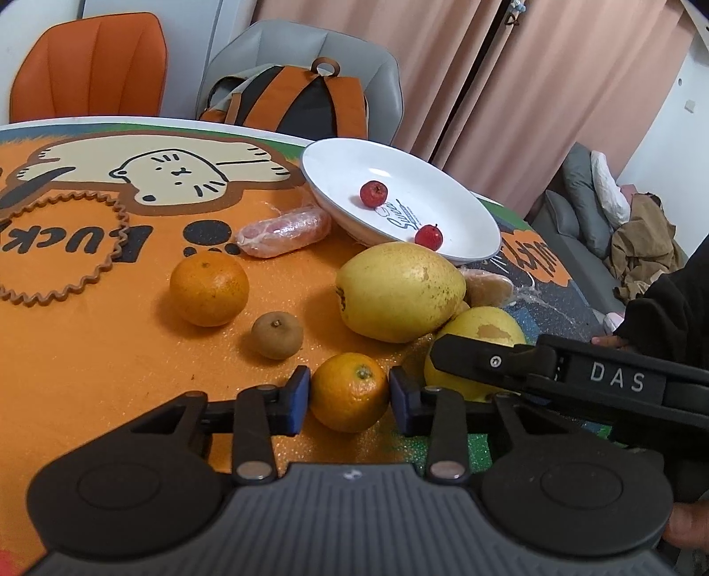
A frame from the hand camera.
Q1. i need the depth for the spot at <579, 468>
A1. ~5.1 centimetres

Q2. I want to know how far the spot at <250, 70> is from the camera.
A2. ~58.5 centimetres

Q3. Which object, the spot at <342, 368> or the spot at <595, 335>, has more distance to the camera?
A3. the spot at <595, 335>

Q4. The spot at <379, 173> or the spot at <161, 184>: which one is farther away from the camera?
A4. the spot at <379, 173>

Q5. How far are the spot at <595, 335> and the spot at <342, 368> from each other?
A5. ~35.5 centimetres

